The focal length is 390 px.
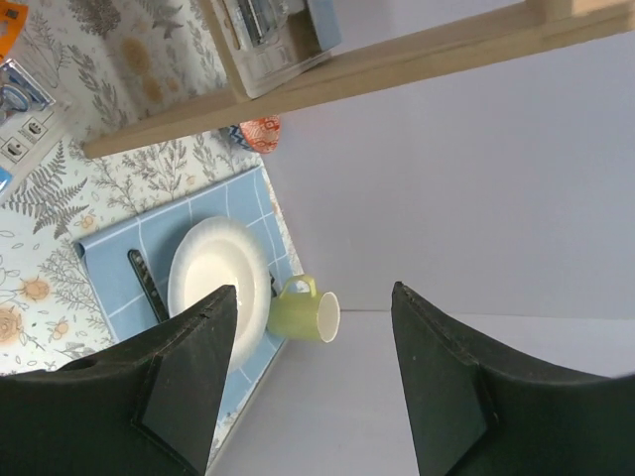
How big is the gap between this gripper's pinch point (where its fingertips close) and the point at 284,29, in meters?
0.290

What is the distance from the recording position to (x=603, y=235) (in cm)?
57.2

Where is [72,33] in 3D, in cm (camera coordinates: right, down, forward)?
(-25.1, -21.4, 39.5)

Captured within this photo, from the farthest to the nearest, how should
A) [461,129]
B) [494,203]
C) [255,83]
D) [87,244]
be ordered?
[494,203]
[461,129]
[87,244]
[255,83]

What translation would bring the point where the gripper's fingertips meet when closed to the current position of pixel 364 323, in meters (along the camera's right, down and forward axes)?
(0.094, 0.143, 0.628)

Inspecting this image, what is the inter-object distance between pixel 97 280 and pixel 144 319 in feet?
0.249

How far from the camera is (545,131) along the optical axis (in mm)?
533

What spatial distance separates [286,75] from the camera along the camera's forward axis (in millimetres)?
343

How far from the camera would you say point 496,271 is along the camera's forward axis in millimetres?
663

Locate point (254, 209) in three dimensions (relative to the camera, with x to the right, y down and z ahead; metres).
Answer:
(-0.106, -0.054, 0.652)

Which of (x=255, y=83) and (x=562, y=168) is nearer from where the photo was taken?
(x=255, y=83)

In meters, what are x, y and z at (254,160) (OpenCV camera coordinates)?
(-0.109, -0.142, 0.672)

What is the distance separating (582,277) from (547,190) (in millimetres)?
161

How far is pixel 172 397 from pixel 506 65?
0.575 m

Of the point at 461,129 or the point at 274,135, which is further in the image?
the point at 274,135

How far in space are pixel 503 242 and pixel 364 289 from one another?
276 mm

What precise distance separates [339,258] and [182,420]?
68.4 centimetres

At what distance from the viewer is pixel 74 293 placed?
384 millimetres

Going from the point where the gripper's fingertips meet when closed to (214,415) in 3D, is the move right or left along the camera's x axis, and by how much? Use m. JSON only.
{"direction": "left", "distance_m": 0.030}

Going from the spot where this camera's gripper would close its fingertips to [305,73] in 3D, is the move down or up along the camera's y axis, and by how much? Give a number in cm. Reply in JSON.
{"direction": "up", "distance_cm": 17.3}

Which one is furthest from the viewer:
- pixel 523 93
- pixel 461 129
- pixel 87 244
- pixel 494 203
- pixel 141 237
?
pixel 494 203

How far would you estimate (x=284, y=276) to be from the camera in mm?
720

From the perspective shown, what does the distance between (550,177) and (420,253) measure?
237mm

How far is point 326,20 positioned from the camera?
39.0 cm

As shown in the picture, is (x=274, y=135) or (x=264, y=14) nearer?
(x=264, y=14)

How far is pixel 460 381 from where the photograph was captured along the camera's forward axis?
77mm

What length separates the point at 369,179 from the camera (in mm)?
664
